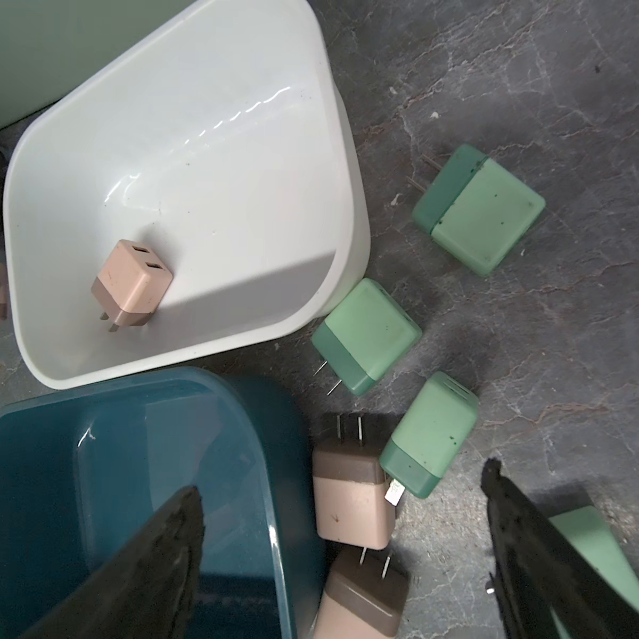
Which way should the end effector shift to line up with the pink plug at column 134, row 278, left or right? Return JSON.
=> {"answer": "left"}
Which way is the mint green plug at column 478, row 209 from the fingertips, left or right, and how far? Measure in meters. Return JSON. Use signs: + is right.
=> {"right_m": 0.062}
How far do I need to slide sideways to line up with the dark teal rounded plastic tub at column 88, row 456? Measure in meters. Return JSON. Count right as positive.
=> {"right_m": -0.218}
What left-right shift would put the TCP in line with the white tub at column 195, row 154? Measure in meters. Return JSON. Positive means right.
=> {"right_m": -0.111}
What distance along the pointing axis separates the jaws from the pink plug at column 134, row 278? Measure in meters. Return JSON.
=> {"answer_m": 0.172}
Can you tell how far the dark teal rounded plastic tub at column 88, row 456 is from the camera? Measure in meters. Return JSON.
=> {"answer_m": 0.305}
